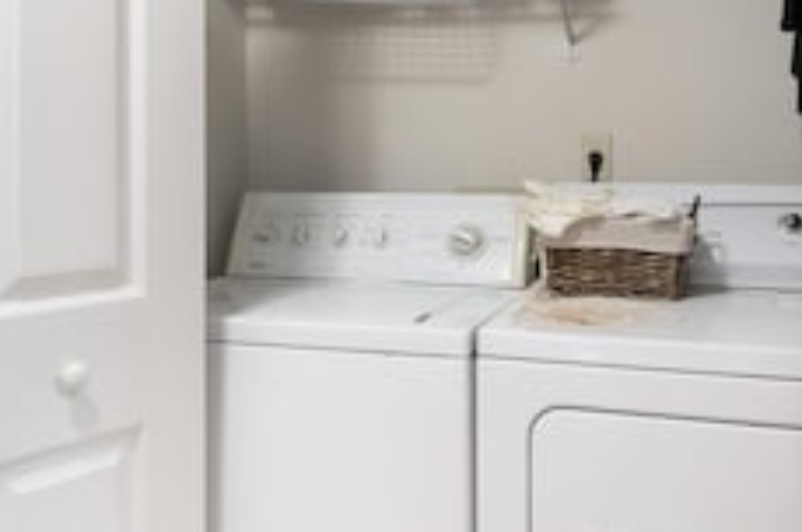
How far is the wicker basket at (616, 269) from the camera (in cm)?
192.4
